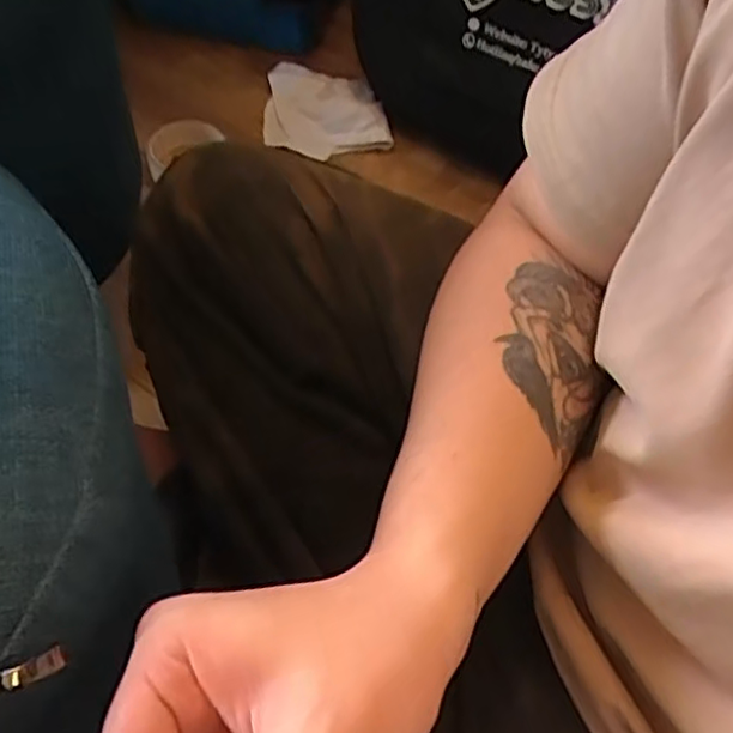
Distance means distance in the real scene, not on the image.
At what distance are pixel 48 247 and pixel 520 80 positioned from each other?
0.577m

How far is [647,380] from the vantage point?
11.78 inches

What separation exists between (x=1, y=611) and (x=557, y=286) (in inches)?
10.54

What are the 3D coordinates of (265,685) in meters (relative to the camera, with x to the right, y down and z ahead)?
(-0.028, 0.089, 0.216)

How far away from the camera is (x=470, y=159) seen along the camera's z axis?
2.632 ft

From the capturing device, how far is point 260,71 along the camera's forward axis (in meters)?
0.871

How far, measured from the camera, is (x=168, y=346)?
17.54 inches

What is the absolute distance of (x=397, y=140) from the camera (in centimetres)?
83.9

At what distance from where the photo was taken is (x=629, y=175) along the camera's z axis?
321 mm

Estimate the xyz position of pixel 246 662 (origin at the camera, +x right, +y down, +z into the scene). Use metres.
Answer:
(-0.034, 0.084, 0.218)

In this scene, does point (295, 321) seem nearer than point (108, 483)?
No

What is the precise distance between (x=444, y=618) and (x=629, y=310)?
0.478ft

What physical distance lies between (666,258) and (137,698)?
23.3 cm

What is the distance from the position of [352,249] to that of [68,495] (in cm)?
26.2

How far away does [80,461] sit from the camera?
0.254 metres

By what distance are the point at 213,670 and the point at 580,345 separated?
0.223m

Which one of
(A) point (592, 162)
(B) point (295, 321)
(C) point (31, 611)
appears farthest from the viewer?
(B) point (295, 321)

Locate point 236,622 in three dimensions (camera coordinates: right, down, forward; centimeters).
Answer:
(-3.9, 7.6, 22.9)

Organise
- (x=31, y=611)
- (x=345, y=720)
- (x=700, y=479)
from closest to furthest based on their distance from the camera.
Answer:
(x=345, y=720) < (x=31, y=611) < (x=700, y=479)

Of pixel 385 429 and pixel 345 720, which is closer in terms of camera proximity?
pixel 345 720

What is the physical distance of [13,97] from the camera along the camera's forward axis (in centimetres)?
46.2

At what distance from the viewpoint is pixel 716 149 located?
259mm

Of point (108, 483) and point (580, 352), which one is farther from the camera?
point (580, 352)
